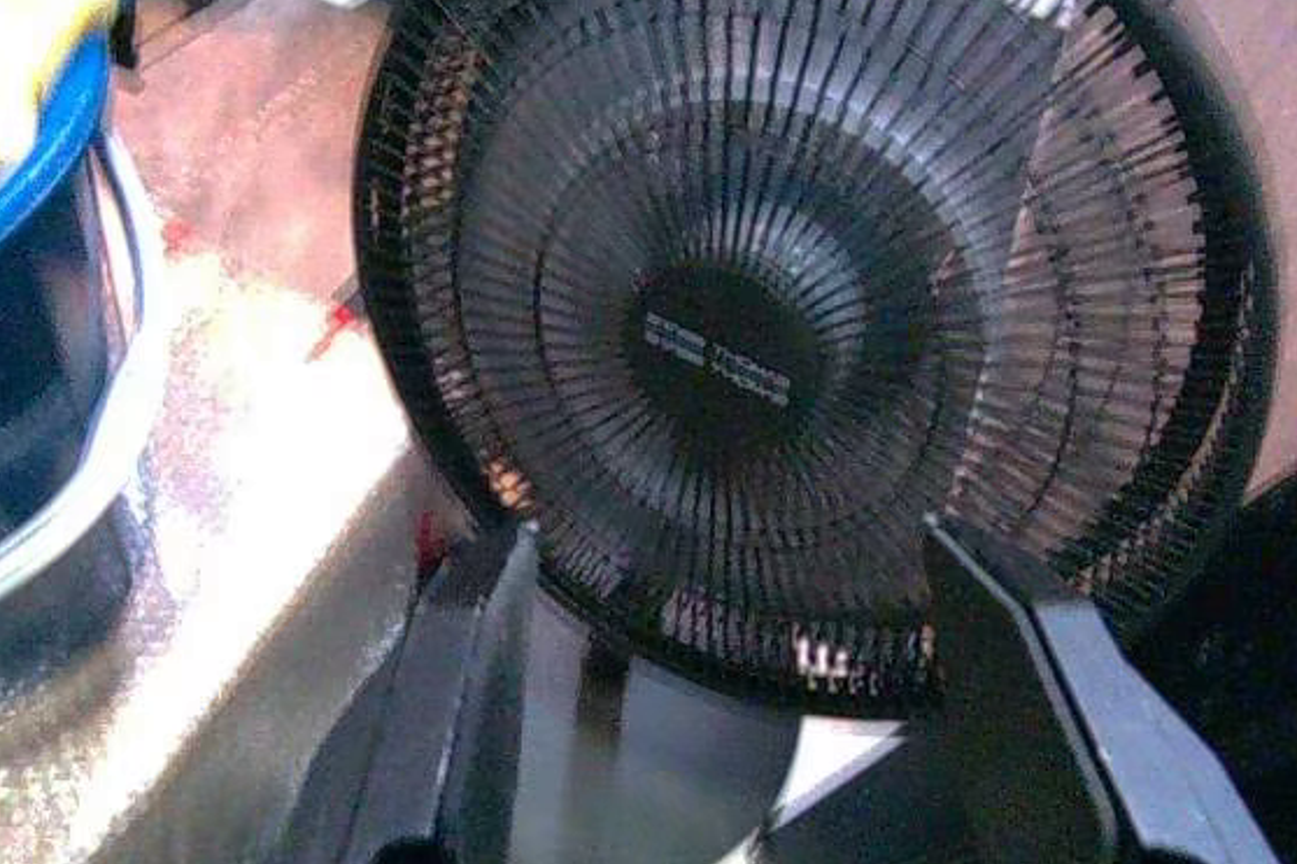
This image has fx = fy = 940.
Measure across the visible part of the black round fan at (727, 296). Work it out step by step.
Actual size ≈ 34.0 cm
Edge pixels: (366, 296), (1274, 296)
Size in the image = 1274 − 366 = 908 px
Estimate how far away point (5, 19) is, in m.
0.298
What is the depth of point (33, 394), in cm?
33.3
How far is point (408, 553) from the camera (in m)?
0.677
